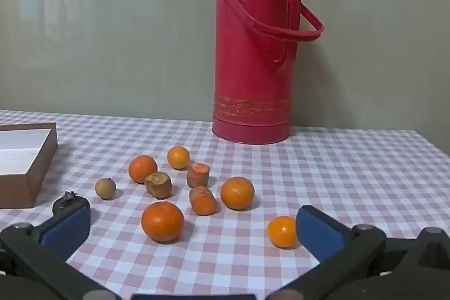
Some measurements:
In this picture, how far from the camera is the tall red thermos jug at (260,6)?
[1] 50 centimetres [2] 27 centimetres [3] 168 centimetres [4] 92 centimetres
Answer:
1
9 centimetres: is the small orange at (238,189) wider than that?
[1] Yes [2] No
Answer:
2
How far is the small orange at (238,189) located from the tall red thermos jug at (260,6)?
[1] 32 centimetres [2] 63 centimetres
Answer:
1
